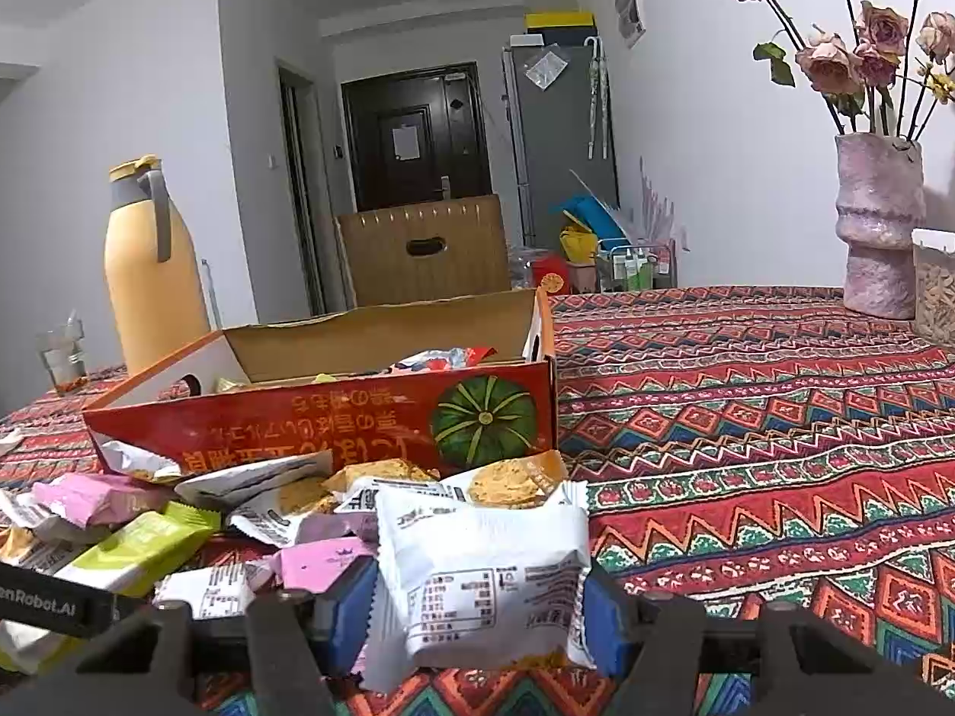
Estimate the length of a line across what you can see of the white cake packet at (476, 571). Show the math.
Actual size ≈ 4.0 cm
Endpoints: (476, 668), (477, 506)
Size in pixels = sqrt((477 - 476)^2 + (668 - 506)^2) = 162 px
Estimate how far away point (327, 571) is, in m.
0.22
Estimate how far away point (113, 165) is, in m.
2.45
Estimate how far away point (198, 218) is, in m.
2.60
